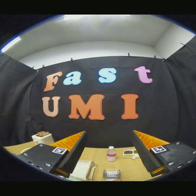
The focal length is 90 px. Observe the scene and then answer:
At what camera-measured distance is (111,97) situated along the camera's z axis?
31.06 inches

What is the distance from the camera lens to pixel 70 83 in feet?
2.94

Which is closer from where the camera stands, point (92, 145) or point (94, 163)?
point (94, 163)

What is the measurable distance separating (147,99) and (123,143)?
514mm

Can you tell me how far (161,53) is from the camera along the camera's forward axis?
1668 mm

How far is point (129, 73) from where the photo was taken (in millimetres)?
845

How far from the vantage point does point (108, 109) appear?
2.488 ft

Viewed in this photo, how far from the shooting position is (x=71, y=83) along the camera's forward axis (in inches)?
35.20

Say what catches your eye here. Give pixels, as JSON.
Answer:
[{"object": "white dish rack", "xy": [82, 169]}]

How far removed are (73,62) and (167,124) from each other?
4.290 ft

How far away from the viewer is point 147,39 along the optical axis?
168.8cm

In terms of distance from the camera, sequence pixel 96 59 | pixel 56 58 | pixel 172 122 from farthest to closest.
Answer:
pixel 56 58, pixel 96 59, pixel 172 122

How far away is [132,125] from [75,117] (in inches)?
20.23

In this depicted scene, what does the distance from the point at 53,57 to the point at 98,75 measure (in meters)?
1.68

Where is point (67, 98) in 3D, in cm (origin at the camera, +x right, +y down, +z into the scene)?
(-30.5, 0.6, 84.4)

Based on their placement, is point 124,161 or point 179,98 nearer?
point 124,161

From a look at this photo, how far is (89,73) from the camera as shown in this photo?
0.89 m

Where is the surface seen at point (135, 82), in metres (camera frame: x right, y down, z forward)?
(0.368, -0.181, 0.814)
